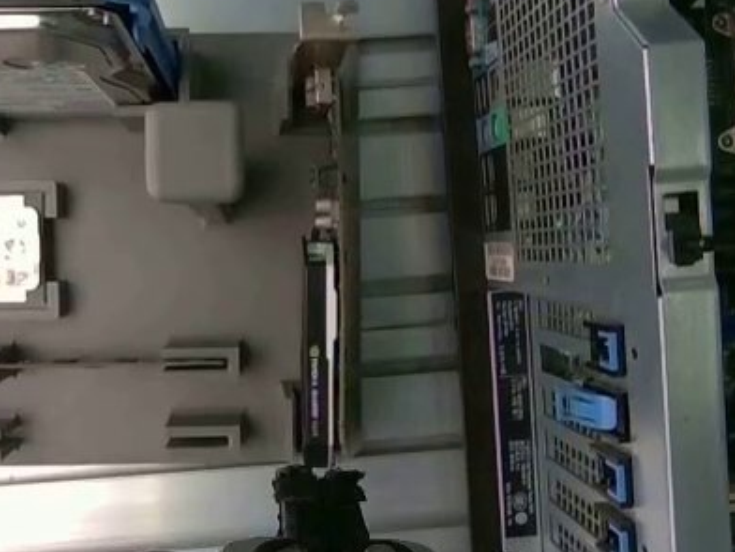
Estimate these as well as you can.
> What distance separates the point at (30, 109) from the camera? Roughly is fine.
31 cm
> Estimate the distance that separates the gpu @ (317, 337) and the point at (49, 122). Roughly is fine.
17 cm
> Please report the distance between the lens and the point at (642, 154). Roughly is fine.
21 cm
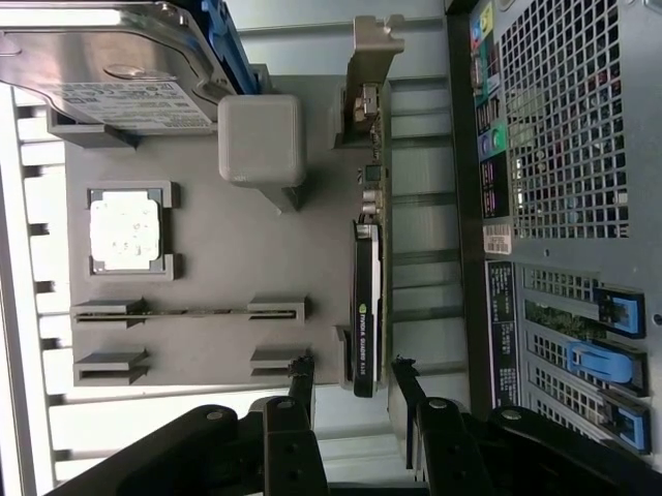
> What distance separates the tray @ (207, 258) from the camera? Roughly is fine.
27 cm
> Estimate the distance that separates the gpu @ (367, 290) and the tray @ (207, 258). Roughly is fine.
13 cm
> Please report the distance between the lens and the gpu @ (367, 290). Roughly is fine.
20 cm
